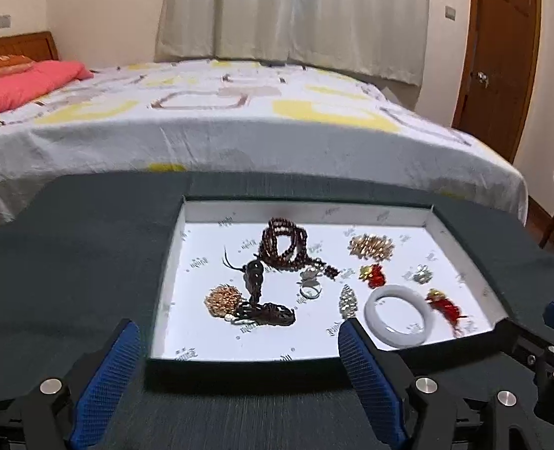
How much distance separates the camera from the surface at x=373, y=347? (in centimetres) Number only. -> 9.2
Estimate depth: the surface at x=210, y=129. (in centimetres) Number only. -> 51.4
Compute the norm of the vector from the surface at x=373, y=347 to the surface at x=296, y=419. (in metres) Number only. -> 0.124
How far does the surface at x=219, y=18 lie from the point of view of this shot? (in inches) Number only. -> 57.6
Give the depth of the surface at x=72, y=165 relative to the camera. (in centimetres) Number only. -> 50.2
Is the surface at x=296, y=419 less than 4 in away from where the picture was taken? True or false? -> False.
